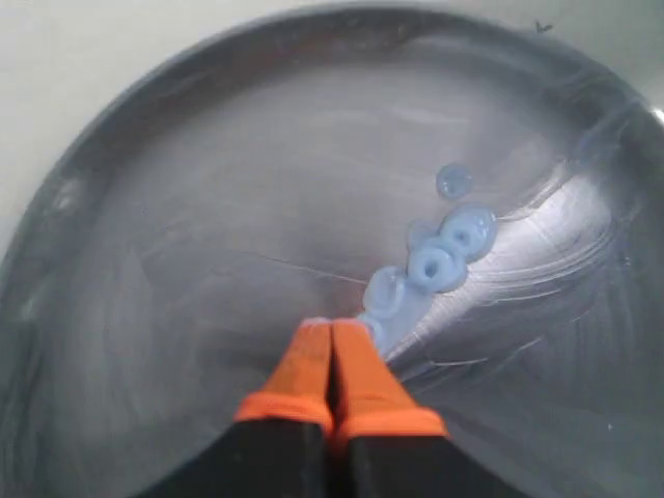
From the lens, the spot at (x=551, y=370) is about 0.178 meters away.
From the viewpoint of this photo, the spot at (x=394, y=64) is 0.187 meters away.
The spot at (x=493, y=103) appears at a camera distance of 0.186 meters.
